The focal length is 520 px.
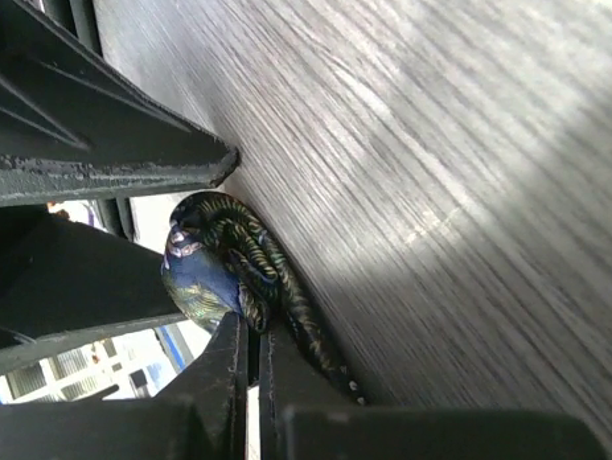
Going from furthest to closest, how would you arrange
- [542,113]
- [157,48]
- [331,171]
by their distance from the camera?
[157,48] → [331,171] → [542,113]

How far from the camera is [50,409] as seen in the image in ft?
0.108

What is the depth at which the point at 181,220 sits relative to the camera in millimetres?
140

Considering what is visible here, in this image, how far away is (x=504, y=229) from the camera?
0.069 metres

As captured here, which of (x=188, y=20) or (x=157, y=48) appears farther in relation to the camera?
(x=157, y=48)

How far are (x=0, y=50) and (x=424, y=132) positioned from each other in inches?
5.02

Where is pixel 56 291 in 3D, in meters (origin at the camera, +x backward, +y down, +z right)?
(-0.172, 0.021, -0.087)

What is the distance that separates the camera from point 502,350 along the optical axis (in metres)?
0.077

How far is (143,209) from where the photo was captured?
29.5cm

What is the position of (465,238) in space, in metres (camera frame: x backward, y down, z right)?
(-0.076, 0.001, 0.023)

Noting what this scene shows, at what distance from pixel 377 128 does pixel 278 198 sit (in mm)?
47

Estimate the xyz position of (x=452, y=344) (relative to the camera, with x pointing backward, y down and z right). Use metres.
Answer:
(-0.087, 0.019, 0.024)

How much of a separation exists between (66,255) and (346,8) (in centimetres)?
14.7

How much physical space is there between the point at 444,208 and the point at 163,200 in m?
0.185

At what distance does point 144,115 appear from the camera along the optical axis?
13.8cm

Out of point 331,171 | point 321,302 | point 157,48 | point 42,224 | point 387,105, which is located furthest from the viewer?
point 42,224

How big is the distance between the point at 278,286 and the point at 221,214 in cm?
2.6

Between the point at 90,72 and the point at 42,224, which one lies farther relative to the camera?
the point at 42,224

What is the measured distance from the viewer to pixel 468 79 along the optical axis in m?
0.066

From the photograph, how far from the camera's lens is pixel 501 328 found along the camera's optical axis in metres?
0.076

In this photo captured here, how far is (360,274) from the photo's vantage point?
0.106 meters

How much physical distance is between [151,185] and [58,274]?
0.076 meters
